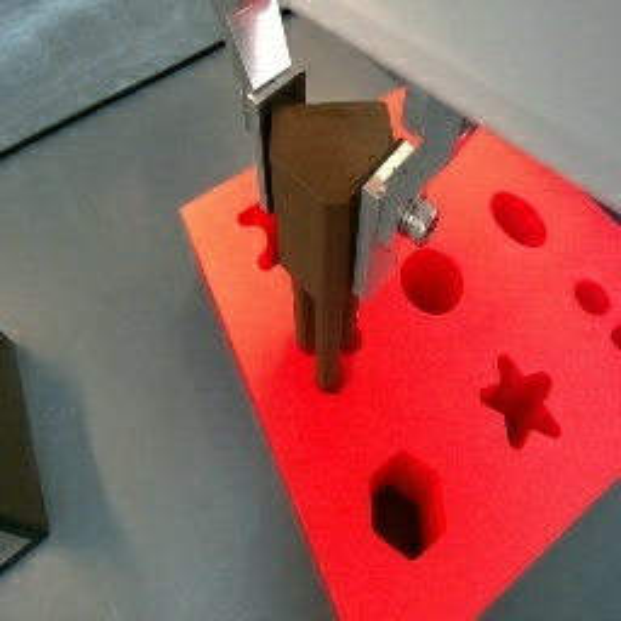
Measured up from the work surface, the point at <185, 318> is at 0.0 centimeters.
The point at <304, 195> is 14.4 centimeters above the work surface.
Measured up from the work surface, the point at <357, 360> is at 4.9 centimeters.
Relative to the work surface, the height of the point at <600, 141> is 18.7 centimeters.
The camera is 22.7 centimeters above the work surface.
